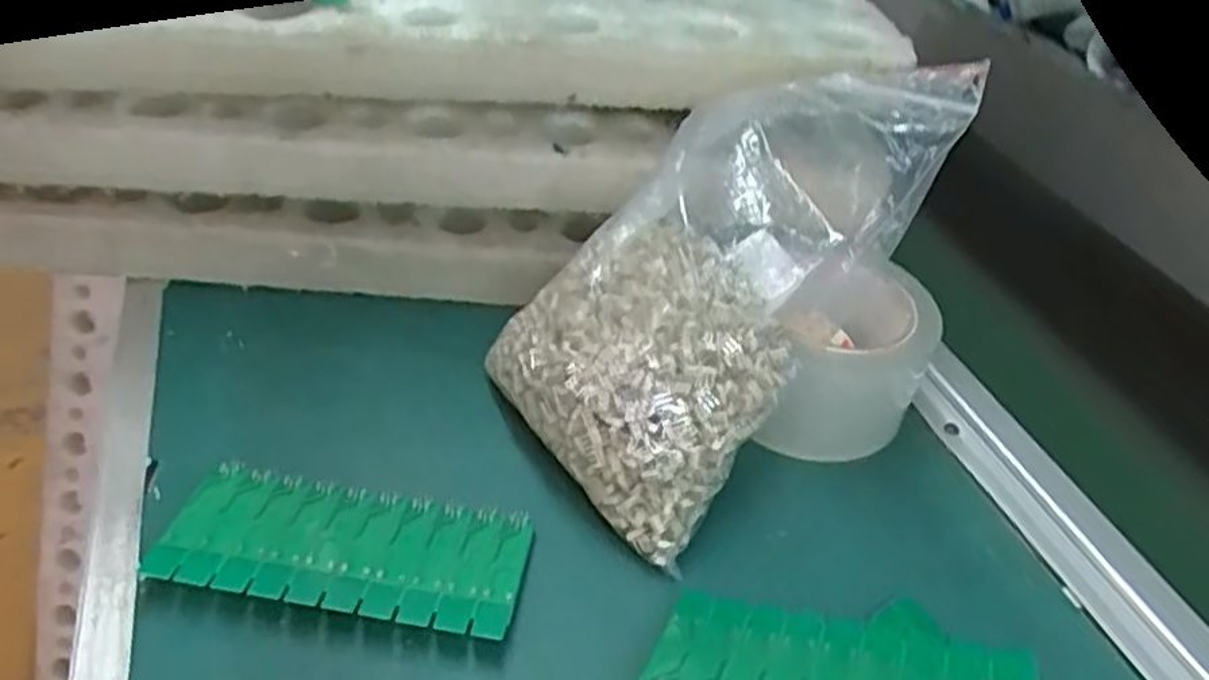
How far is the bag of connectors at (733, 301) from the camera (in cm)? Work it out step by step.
Edges: (989, 62), (632, 550)
Real size ≈ 25.9 cm
Apparent size = √((989 - 632)² + (550 - 62)²) = 605 px
Focal length ≈ 850 px
Depth = focal length × real size / apparent size = 850 × 25.9 / 605 = 36.4 cm
